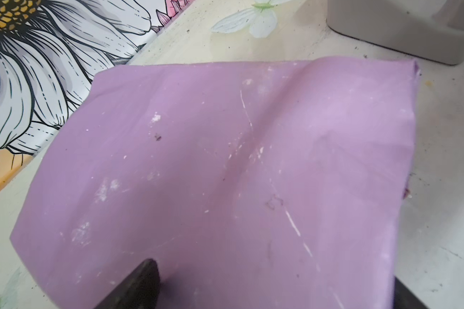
After mirroring the image top-to-bottom, on which side of the gripper, right or left, would the tape dispenser sit?
right
To move the tape dispenser toward the middle of the image, do I slide it left or right?
left
